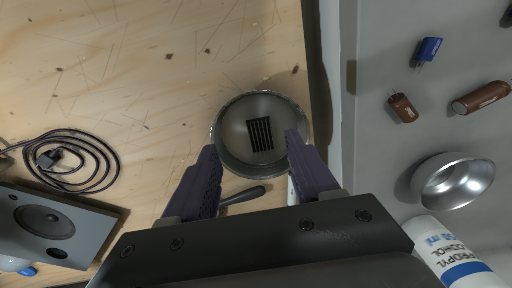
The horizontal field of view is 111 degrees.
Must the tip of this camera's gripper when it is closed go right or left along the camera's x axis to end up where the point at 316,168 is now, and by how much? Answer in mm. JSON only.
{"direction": "right", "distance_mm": 35}

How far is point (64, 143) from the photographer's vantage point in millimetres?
302

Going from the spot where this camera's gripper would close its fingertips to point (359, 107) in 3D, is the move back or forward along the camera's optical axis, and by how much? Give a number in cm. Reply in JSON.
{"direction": "forward", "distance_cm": 5.8}

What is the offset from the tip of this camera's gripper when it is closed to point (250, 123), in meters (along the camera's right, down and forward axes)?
(-0.005, -0.037, 0.121)

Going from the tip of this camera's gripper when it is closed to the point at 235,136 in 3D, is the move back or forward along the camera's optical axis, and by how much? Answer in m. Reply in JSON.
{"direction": "forward", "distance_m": 0.146}

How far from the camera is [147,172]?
342 mm

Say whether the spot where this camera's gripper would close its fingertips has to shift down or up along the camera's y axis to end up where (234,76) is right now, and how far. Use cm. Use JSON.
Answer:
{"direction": "up", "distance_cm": 10.6}

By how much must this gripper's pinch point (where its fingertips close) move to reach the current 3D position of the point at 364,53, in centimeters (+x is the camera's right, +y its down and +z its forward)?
(11.4, -9.9, 3.1)

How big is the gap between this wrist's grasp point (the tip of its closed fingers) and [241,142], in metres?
0.153

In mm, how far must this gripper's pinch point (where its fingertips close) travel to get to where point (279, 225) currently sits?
97

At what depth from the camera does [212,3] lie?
0.225 m

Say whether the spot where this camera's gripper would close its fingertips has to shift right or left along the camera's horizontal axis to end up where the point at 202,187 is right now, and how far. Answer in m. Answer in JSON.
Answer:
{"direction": "left", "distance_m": 0.027}

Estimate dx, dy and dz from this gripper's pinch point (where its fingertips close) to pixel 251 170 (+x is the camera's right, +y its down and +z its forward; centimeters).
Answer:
(-0.5, 4.0, 16.2)

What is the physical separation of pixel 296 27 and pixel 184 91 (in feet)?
0.599

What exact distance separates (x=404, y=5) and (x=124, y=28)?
0.317 meters

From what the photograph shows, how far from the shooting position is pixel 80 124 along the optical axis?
0.962 ft

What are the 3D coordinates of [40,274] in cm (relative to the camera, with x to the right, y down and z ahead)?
(-58.5, 35.4, 48.8)

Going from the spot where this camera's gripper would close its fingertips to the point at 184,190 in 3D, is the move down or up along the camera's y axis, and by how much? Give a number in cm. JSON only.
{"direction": "down", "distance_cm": 2.0}

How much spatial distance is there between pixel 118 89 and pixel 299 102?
27.7 centimetres

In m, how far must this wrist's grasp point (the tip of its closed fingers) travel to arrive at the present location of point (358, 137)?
0.155
